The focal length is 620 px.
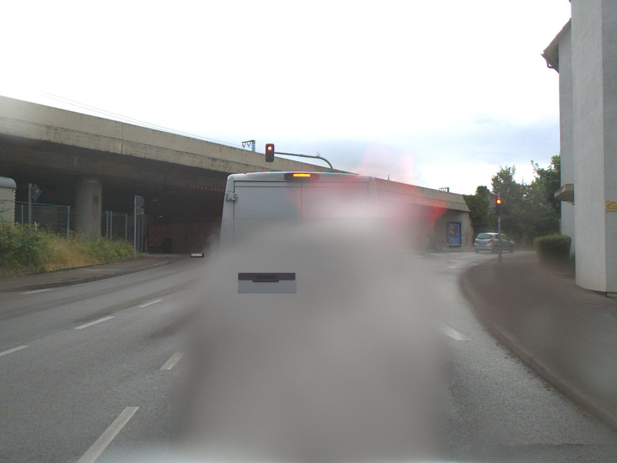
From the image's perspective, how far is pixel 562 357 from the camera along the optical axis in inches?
276

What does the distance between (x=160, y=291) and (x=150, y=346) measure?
8128mm

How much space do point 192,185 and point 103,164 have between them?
7.06m

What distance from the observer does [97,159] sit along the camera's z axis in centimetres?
3731

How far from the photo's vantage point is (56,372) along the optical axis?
6.93 metres

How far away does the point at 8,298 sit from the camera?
1540 cm

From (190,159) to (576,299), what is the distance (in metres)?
30.8

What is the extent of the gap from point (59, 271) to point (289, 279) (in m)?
17.2

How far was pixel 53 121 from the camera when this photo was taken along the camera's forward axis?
32.5 m

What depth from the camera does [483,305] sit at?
12191 mm

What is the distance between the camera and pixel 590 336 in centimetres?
840

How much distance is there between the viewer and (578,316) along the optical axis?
1022 centimetres

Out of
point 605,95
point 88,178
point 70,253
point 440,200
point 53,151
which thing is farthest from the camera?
point 440,200

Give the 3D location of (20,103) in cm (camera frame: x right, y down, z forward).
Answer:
(-1440, -610, 3125)

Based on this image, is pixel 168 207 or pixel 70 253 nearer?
pixel 70 253

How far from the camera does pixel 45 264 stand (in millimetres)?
22074

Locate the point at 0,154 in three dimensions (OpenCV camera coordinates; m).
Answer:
(-16.23, -3.86, 32.99)

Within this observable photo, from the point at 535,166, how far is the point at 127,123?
76.1ft

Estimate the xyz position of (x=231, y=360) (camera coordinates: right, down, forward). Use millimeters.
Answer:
(-925, 1468, 7478)

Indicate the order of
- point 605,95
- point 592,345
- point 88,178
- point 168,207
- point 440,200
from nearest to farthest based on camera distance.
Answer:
point 592,345
point 605,95
point 88,178
point 168,207
point 440,200

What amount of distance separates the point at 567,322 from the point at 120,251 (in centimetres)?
2458

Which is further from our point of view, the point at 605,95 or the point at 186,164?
the point at 186,164

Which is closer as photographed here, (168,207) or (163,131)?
(163,131)
